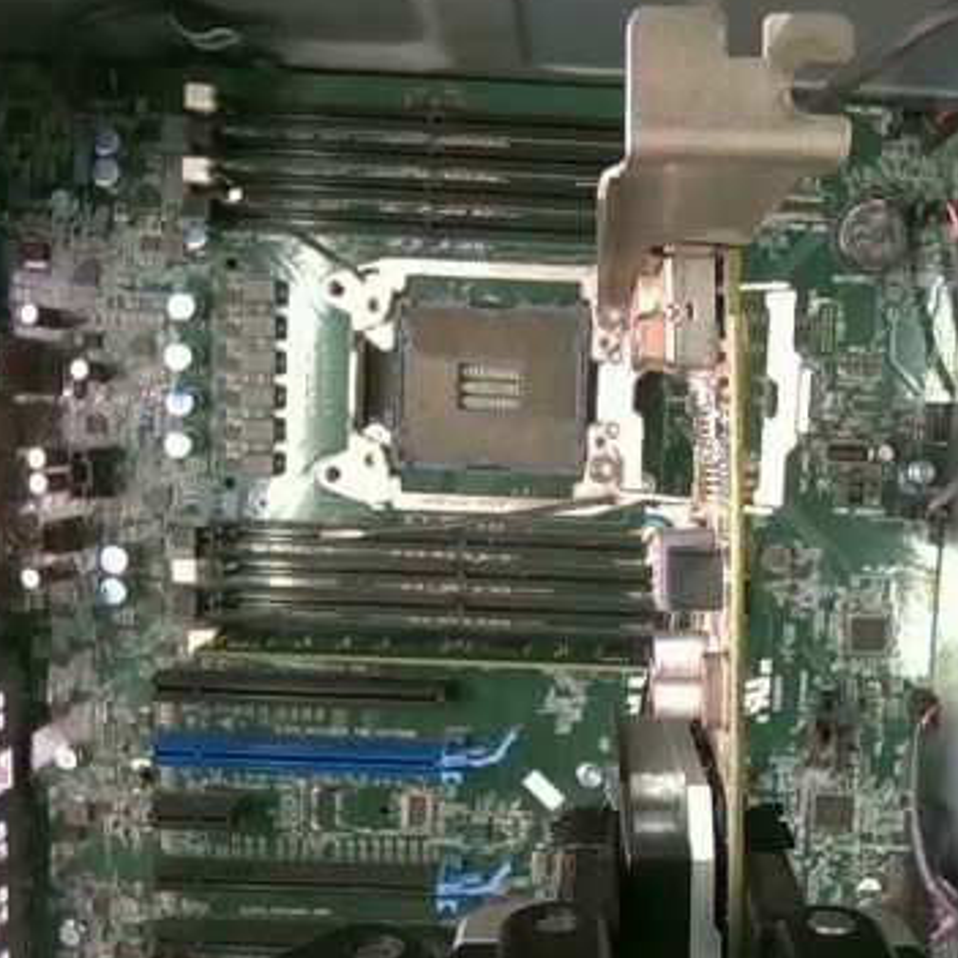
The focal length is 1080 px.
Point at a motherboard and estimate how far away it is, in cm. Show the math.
Position in the image: (356, 492)
Edge pixels: (16, 557), (936, 577)
Span in the image = √((936 − 16)² + (577 − 557)²) = 920 px
Physical span ≈ 28.5 cm
Distance = focal length × physical span ÷ span in the image = 1080 × 28.5 ÷ 920 = 33.5 cm
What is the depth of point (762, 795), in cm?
34.5
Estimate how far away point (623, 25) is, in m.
0.277
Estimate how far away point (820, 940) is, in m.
0.106
